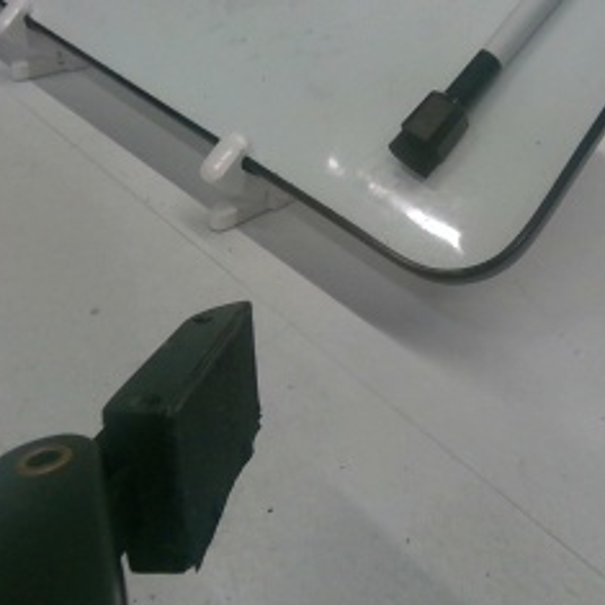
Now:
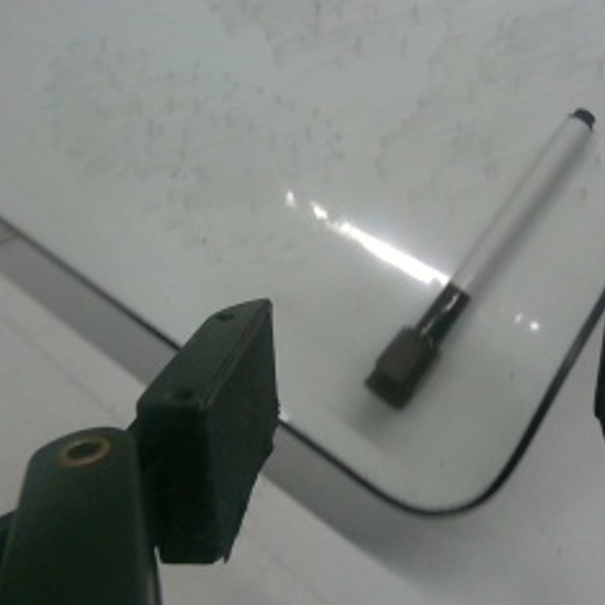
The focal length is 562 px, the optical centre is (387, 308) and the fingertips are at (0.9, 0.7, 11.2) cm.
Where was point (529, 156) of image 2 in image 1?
out of view
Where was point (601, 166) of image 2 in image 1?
out of view
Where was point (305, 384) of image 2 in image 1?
[330, 160]
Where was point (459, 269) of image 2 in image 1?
[491, 37]
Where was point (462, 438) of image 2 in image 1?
[483, 203]
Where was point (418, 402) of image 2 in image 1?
[442, 172]
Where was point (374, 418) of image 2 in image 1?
[397, 187]
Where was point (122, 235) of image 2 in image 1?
[167, 41]
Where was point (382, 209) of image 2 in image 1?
out of view
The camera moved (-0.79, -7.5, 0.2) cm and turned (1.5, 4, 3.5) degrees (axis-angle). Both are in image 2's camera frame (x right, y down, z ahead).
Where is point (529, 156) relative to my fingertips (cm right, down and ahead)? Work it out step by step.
In image 1: out of view, so can't triangulate
Estimated depth ≈ 20.1 cm
Right of the camera = (x − centre x) × depth ÷ focal length = (529 − 387) × 20.1 ÷ 562 = 5.1 cm
Down from the camera = (y − centre y) × depth ÷ focal length = (156 − 308) × 20.1 ÷ 562 = -5.4 cm
Offset = (right, down, depth) − fingertips = (5.1, -5.4, 20.1) − (0.9, 0.7, 11.2) = (4.2, -6.1, 8.9) cm
Between the fingers? no
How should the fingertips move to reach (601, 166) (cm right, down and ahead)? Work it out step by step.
In image 1: out of view, so can't triangulate
Estimated depth ≈ 19.3 cm
Right of the camera = (x − centre x) × depth ÷ focal length = (601 − 387) × 19.3 ÷ 562 = 7.3 cm
Down from the camera = (y − centre y) × depth ÷ focal length = (166 − 308) × 19.3 ÷ 562 = -4.9 cm
Offset = (right, down, depth) − fingertips = (7.3, -4.9, 19.3) − (0.9, 0.7, 11.2) = (6.4, -5.6, 8.1) cm
Between the fingers? no
